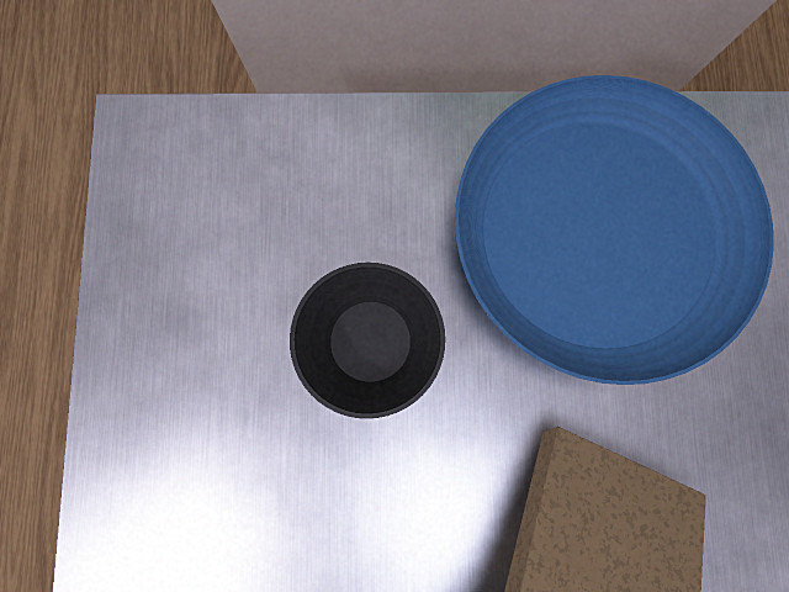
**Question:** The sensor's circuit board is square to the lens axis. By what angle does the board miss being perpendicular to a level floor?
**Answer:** 82 degrees

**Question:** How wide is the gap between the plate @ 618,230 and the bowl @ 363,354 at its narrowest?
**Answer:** 1.4 inches

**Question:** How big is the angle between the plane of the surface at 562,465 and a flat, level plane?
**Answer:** 21 degrees

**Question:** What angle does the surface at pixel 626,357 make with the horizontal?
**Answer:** 36 degrees

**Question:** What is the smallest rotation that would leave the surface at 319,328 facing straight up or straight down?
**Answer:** 66 degrees

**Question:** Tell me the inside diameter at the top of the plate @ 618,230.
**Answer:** 9.2 inches

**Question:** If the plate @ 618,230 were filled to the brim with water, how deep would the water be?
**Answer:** 1.0 inches

